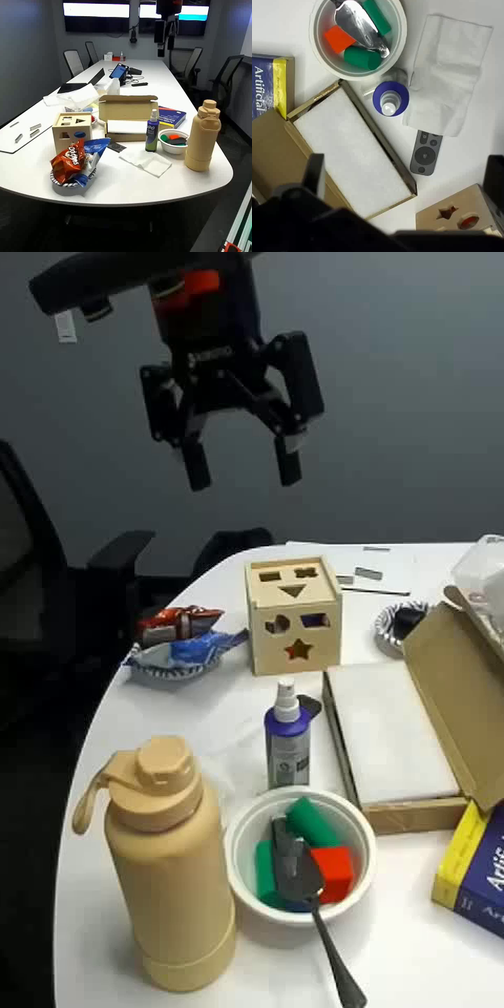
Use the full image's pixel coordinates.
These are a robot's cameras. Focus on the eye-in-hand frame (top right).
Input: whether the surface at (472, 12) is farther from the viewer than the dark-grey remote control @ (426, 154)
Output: No.
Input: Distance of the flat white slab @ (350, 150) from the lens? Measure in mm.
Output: 552 millimeters.
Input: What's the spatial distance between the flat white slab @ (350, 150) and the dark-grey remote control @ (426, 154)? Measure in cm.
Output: 14.4 centimeters.
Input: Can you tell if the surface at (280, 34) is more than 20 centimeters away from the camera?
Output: Yes.
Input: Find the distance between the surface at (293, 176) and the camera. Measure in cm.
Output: 53.0 centimeters.
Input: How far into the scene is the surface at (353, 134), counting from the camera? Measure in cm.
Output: 54.3 centimeters.
